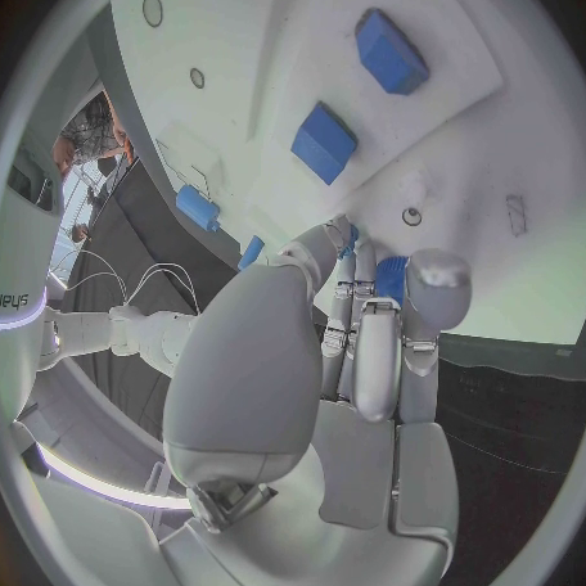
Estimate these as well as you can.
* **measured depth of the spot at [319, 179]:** 9.0 centimeters
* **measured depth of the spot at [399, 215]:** 8.2 centimeters
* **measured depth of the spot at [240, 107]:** 7.5 centimeters
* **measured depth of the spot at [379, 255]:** 11.7 centimeters
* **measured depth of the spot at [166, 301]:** 115.4 centimeters
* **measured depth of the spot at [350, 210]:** 10.2 centimeters
